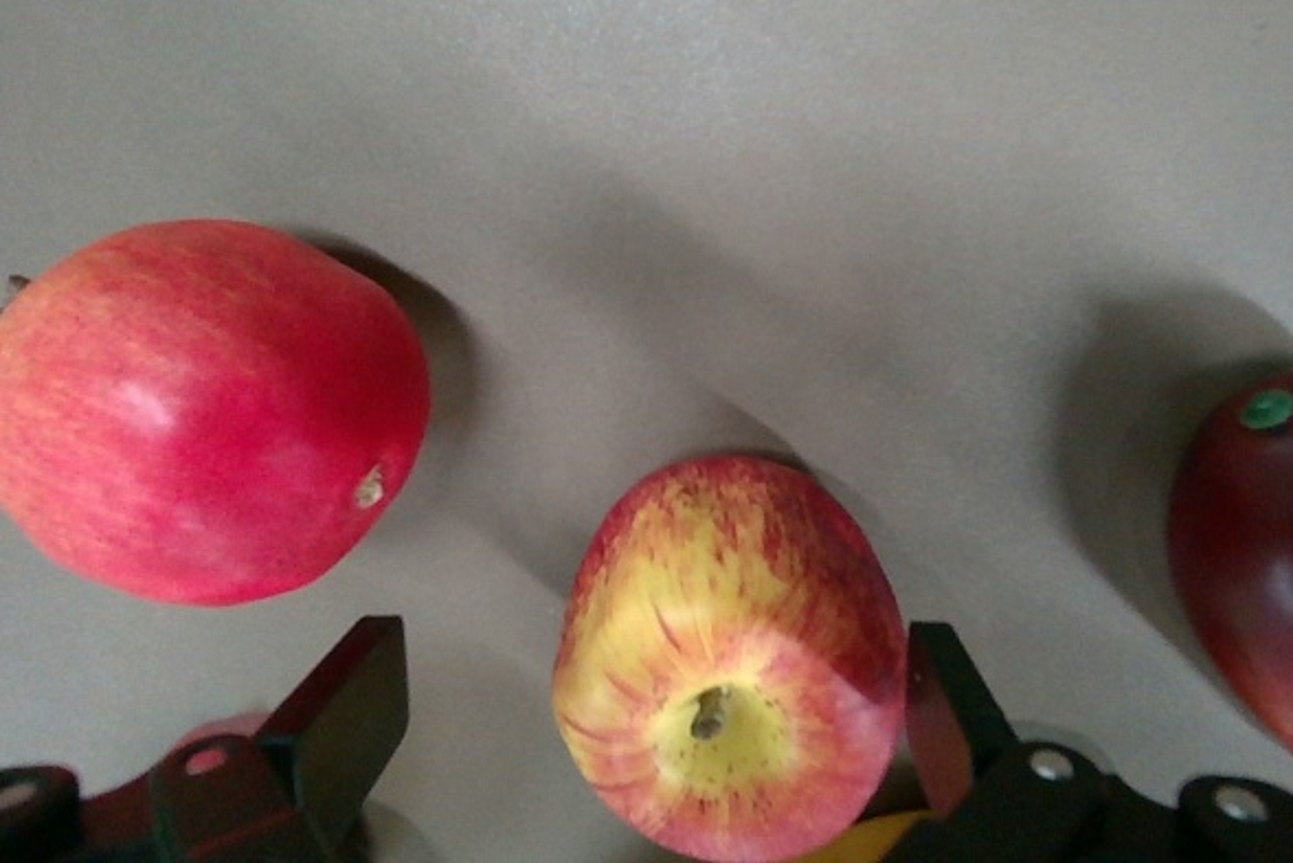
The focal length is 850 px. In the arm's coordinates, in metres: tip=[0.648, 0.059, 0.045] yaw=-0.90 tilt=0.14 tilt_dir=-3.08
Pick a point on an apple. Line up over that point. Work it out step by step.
Apple: at (732, 655)
Where the gripper would land: (656, 667)
Offset right in the image ≈ 0.016 m
Offset up in the image ≈ 0.013 m
Image right, in the arm's axes = (cos(yaw), sin(yaw)) = (cos(-0.90), sin(-0.90)) = (0.622, -0.783)
Image up, in the arm's axes = (-sin(yaw), cos(yaw)) = (0.783, 0.622)
Move = offset right × image right + offset up × image up = 0.016 × (0.622, -0.783) + 0.013 × (0.783, 0.622) = (0.020, -0.004) m
Target = tip + move = (0.648, 0.059) + (0.020, -0.004) = (0.668, 0.055) m
Length of the move = √(0.020² + (-0.004)²) = 0.02040 m
Lined up before the move (within 0.02 m)? 0.02040 ≥ 0.02, so no
